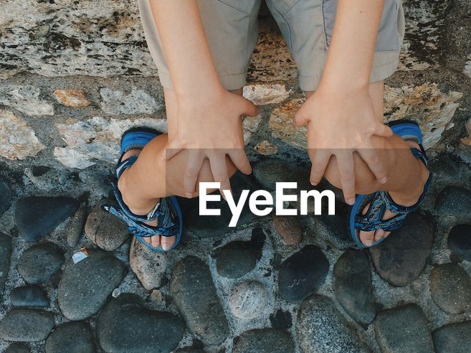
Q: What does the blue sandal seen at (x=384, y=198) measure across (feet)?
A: Somewhere near 0.3 feet.
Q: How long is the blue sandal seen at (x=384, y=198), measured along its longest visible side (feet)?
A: I make the blue sandal seen at (x=384, y=198) about 0.7 feet.
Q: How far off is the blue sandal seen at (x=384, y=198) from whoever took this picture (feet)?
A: It's 4.2 feet away.
